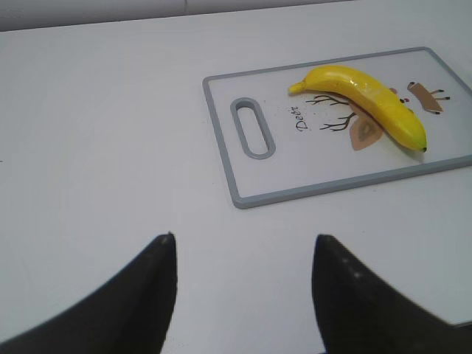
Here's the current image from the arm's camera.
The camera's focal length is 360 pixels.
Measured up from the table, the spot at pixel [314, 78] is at 0.03 meters.
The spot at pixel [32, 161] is 0.00 meters above the table.
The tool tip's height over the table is 0.22 meters.
